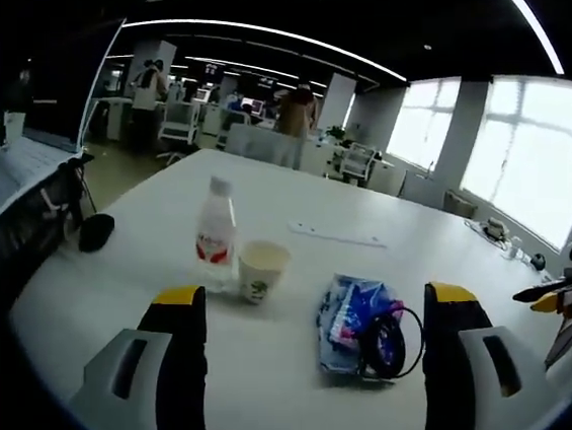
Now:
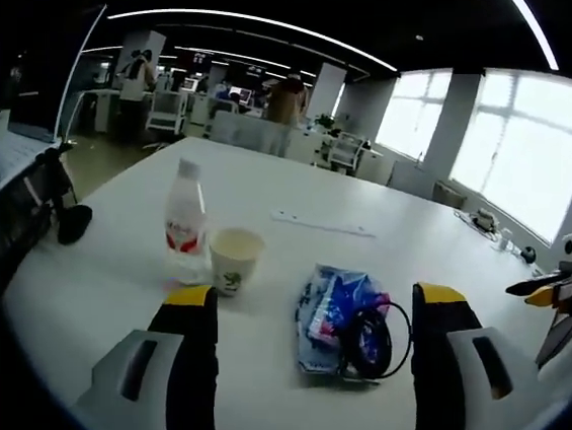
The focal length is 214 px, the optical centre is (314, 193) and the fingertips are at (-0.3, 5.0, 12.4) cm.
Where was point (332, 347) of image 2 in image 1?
[352, 350]
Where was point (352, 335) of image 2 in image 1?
[370, 338]
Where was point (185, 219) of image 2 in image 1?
[215, 232]
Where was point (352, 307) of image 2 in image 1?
[369, 313]
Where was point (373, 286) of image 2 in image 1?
[388, 294]
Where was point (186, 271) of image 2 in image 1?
[213, 280]
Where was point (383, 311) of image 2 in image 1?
[397, 317]
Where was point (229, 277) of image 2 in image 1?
[255, 285]
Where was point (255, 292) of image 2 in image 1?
[280, 300]
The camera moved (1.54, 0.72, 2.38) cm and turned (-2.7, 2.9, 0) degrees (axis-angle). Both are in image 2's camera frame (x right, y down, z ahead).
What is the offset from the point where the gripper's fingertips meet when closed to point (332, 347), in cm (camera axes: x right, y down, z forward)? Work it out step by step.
Same point in image 1: (352, 350)
Lens distortion: too large to triangulate
Depth by eye ≈ 21.5 cm
Right of the camera ≈ 2.2 cm
Down from the camera ≈ 19.1 cm
Offset = (right, down, depth) − fingertips = (2.2, 19.1, 21.5) − (-0.3, 5.0, 12.4) = (2.5, 14.1, 9.1) cm
Between the fingers? no
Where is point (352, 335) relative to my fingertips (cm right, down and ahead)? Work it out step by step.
Same point in image 1: (370, 338)
Lens distortion: too large to triangulate
Depth by eye ≈ 19.7 cm
Right of the camera ≈ 4.2 cm
Down from the camera ≈ 15.7 cm
Offset = (right, down, depth) − fingertips = (4.2, 15.7, 19.7) − (-0.3, 5.0, 12.4) = (4.5, 10.7, 7.3) cm
Between the fingers? no
